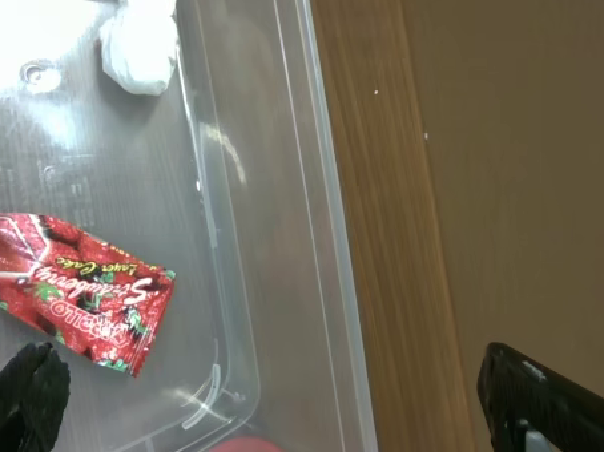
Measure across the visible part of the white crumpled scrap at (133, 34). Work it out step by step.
Physical span ~ 4.2 cm
Endpoints: (100, 34), (177, 34)
Apparent span = 177 - 100 = 77 px
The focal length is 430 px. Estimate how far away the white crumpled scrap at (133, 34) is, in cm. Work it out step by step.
Depth = focal length * physical span / apparent span = 430 * 4.2 / 77 = 23.5 cm
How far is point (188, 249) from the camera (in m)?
0.260
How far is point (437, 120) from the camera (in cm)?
38.6
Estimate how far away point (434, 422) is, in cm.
39.6
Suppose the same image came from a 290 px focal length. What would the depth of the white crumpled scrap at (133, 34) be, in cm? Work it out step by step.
Depth = focal length * physical span / apparent span = 290 * 4.2 / 77 = 15.8 cm
